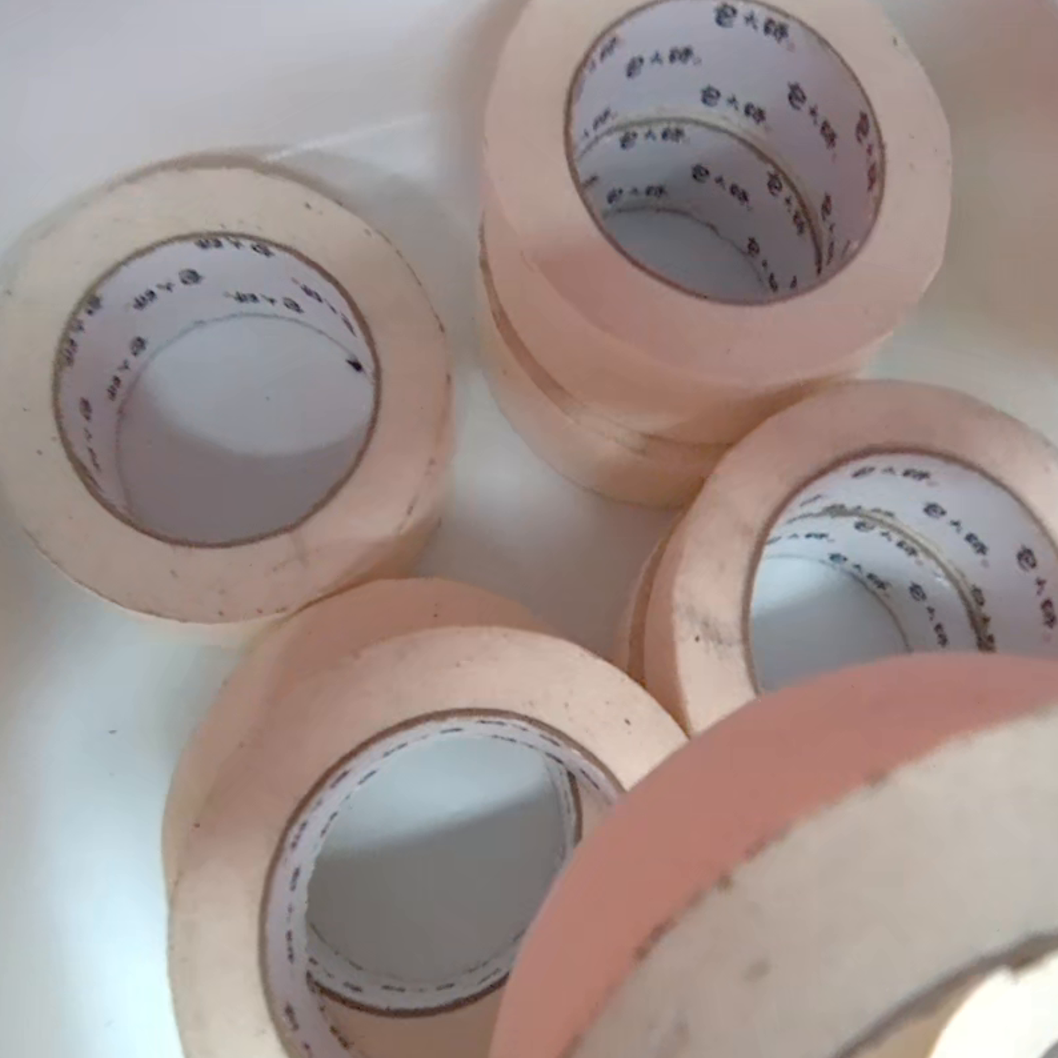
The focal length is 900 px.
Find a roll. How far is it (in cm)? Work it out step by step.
Location: (193, 247)
Endpoints: (4, 487), (427, 301)
Size in the image = sqrt((427 - 4)**2 + (487 - 301)**2) = 462 px
Physical size ~ 11.2 cm
Depth = focal length * physical size / size in the image = 900 * 11.2 / 462 = 21.8 cm
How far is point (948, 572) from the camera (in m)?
0.236
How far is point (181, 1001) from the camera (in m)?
0.170
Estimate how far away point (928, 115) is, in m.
0.219
